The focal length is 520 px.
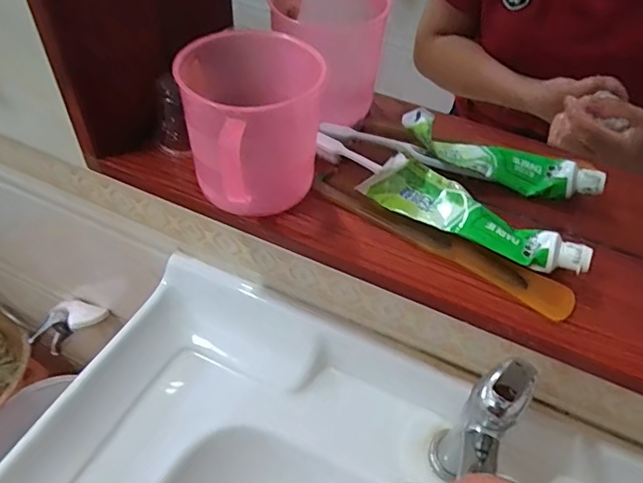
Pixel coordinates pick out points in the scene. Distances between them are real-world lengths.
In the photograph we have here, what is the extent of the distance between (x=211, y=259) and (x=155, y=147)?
0.799 ft

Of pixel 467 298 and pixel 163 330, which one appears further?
pixel 163 330

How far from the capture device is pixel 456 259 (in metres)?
0.349

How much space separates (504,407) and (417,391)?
0.562ft

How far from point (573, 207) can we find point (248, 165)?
0.249 metres

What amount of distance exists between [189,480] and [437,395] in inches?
11.27

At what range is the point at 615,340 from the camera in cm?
32.0

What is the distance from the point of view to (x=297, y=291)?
0.592 meters

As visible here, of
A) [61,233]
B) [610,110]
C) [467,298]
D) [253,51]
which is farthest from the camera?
[61,233]

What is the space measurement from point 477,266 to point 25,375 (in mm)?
1091

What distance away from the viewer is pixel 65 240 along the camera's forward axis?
3.709 ft

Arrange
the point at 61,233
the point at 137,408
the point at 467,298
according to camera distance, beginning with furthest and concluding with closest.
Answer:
the point at 61,233
the point at 137,408
the point at 467,298

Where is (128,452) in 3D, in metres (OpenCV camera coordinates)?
(-0.204, 0.223, 0.551)

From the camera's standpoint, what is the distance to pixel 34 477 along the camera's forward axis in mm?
508

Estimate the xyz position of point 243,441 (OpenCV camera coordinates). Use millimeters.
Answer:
(-88, 224, 582)

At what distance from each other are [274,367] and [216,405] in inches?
3.04

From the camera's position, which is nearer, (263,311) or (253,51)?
(253,51)

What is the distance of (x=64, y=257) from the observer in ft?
3.810

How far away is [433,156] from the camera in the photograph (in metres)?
0.405

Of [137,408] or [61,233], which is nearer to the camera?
[137,408]

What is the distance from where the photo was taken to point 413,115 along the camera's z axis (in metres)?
0.422

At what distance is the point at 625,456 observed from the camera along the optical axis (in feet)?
1.755

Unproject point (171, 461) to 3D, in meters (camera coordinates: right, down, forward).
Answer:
(-0.161, 0.235, 0.558)
